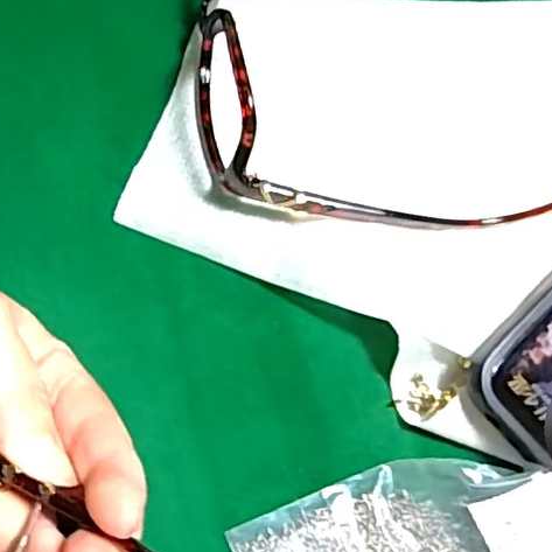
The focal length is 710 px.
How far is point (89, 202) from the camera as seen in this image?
267mm

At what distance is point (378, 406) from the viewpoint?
0.265 m

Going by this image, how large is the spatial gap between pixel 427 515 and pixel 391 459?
0.022 metres

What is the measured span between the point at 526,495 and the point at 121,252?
0.530 feet

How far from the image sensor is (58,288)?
0.256 meters

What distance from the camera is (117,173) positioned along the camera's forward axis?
0.271 meters

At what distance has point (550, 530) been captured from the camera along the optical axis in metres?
0.242

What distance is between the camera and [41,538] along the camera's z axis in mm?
187

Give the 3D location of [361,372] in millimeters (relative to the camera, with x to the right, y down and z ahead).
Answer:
(30, 36, 268)

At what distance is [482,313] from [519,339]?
18mm

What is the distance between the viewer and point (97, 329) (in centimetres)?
25.7

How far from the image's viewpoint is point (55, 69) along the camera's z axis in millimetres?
277

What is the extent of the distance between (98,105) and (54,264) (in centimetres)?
6.8

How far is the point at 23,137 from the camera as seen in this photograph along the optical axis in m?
0.271

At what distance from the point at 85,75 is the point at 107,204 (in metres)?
0.056

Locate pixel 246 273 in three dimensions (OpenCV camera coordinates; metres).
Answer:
(-0.012, -0.001, 0.265)

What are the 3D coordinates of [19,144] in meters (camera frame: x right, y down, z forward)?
(-0.102, -0.053, 0.270)

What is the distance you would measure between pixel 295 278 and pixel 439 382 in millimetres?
65
